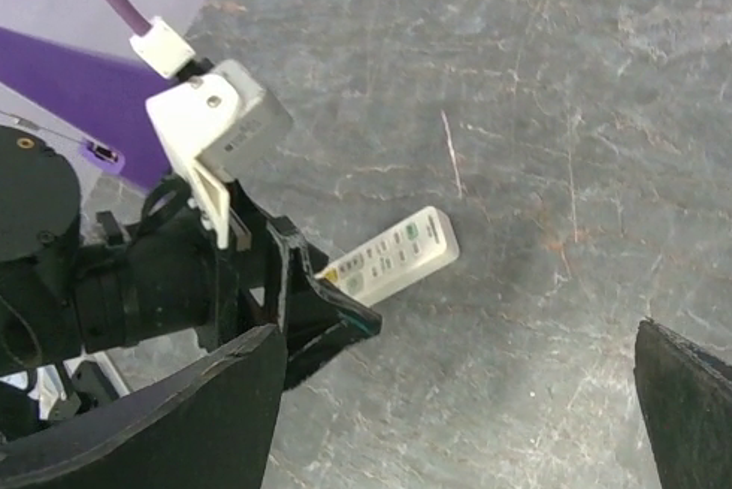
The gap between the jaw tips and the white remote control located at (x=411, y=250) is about 26.8 centimeters.
